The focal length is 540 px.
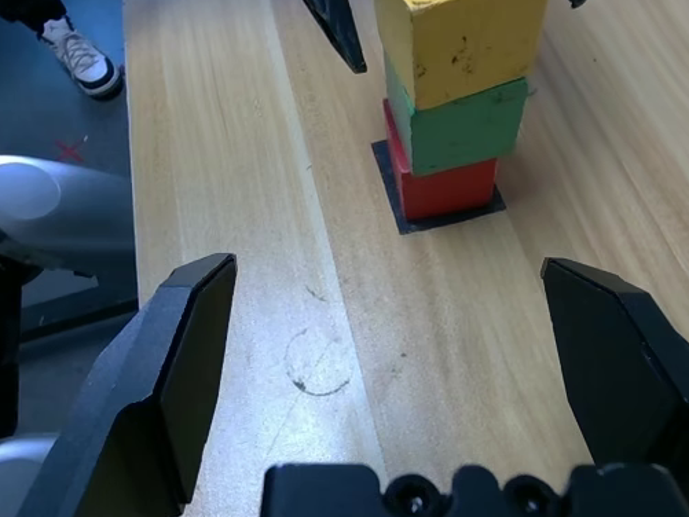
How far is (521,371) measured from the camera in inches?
8.23

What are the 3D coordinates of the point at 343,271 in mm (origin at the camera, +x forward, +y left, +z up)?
(238, 1, -6)

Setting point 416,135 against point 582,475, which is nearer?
point 582,475

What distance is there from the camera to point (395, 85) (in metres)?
0.194

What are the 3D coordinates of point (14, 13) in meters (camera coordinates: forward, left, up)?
(1.426, 0.894, 0.665)

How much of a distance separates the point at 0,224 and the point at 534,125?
0.390 meters

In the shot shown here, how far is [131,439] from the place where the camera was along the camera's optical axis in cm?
7.9

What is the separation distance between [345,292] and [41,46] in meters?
1.828

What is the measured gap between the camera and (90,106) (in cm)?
149.3

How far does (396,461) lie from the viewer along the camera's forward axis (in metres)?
0.201

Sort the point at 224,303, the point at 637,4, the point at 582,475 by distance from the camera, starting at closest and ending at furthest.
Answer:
1. the point at 582,475
2. the point at 224,303
3. the point at 637,4

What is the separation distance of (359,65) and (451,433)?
0.447 feet

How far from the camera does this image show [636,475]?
0.203ft

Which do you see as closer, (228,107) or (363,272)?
(363,272)

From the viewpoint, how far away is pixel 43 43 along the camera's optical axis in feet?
5.416

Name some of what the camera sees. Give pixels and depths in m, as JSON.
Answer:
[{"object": "red block", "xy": [449, 186], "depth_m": 0.223}, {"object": "green block", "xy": [457, 128], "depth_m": 0.187}]

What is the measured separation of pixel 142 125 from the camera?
0.293 metres

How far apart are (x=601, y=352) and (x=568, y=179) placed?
6.28 inches
